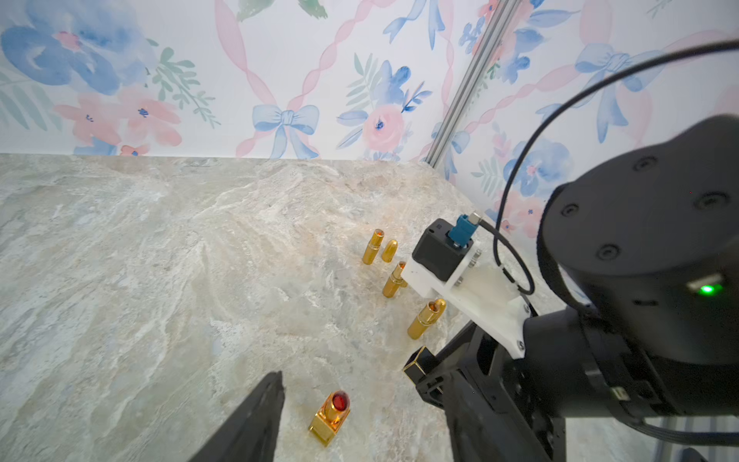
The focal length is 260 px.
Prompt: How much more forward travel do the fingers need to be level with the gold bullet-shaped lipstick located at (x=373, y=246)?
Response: 0.294 m

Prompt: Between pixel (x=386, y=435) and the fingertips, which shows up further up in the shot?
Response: the fingertips

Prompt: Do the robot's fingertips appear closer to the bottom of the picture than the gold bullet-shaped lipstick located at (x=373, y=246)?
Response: yes

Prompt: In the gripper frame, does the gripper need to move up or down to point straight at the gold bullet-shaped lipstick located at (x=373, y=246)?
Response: down

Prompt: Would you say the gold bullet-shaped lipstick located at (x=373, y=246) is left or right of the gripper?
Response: right

